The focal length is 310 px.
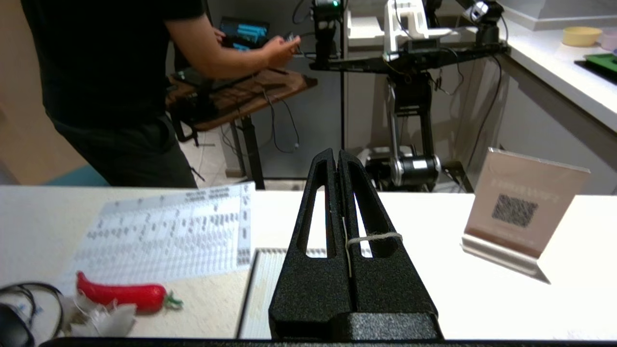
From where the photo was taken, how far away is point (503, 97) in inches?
52.35

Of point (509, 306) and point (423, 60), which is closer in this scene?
point (509, 306)

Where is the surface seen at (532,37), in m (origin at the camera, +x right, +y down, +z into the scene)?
(0.910, -0.579, 1.290)

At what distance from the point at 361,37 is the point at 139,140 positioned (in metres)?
1.166

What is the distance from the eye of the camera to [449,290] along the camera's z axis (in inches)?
16.05

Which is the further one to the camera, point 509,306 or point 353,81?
point 353,81

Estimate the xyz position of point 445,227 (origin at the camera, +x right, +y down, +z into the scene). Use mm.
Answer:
(214, 77, 500)

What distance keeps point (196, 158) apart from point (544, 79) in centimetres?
194.2

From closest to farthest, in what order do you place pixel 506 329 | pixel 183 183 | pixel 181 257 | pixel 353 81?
pixel 506 329 < pixel 181 257 < pixel 183 183 < pixel 353 81

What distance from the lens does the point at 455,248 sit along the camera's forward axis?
464mm

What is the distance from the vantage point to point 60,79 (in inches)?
26.28

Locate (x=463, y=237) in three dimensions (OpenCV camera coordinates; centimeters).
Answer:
(23.0, 8.9, 47.3)

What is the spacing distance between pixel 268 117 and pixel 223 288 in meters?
1.461

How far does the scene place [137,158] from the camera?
785 millimetres

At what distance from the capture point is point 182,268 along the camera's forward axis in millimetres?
470

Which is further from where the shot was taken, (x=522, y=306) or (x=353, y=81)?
(x=353, y=81)

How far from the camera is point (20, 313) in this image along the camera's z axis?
1.369 feet

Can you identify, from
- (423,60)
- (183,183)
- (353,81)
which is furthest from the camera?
(353,81)

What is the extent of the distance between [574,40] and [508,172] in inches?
46.19

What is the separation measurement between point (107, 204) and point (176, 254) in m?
0.221

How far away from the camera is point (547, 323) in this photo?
36.9 centimetres

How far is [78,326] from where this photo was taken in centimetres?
38.9

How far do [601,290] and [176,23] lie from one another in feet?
2.856
